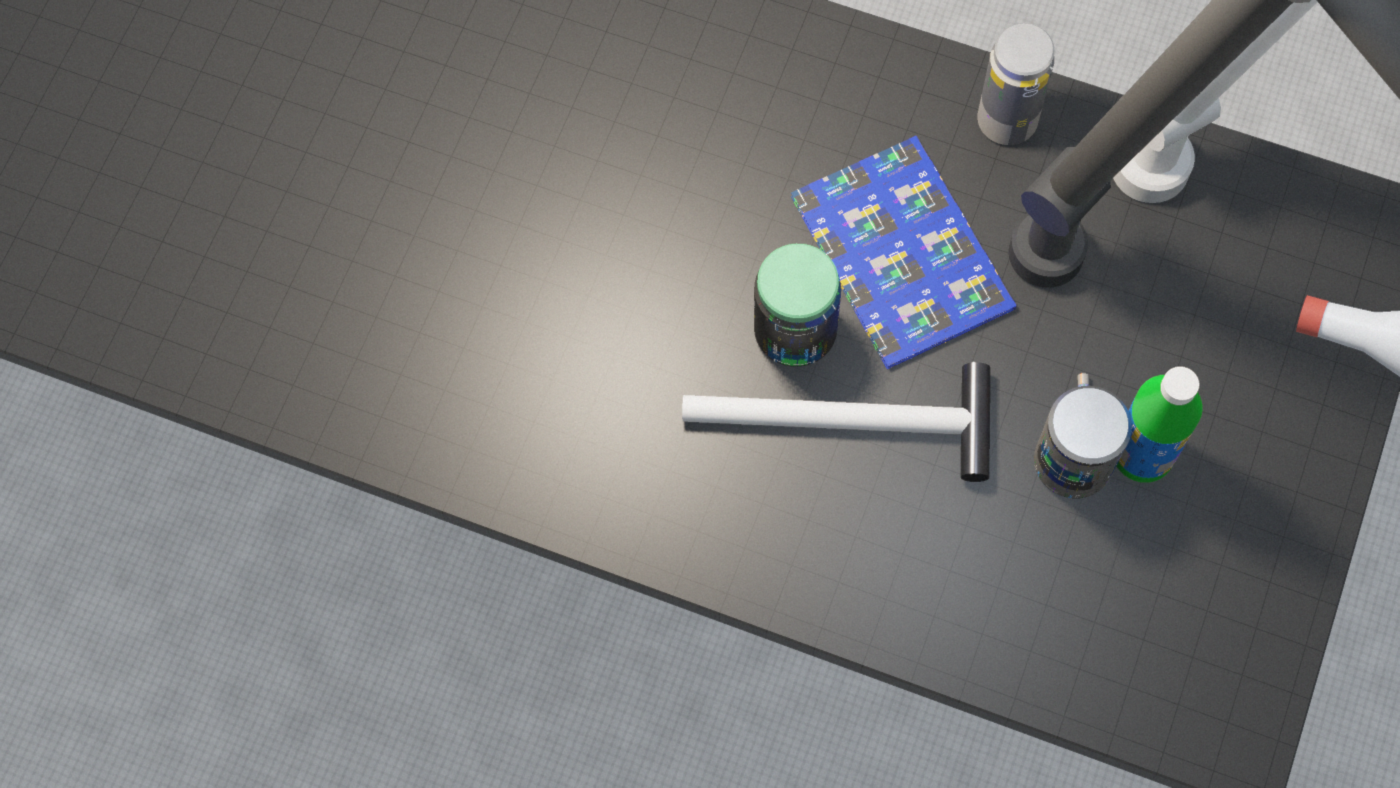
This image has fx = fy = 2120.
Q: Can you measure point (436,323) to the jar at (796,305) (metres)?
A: 0.37 m.
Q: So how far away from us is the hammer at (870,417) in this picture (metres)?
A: 1.98 m.
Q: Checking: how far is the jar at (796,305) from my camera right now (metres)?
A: 1.91 m.
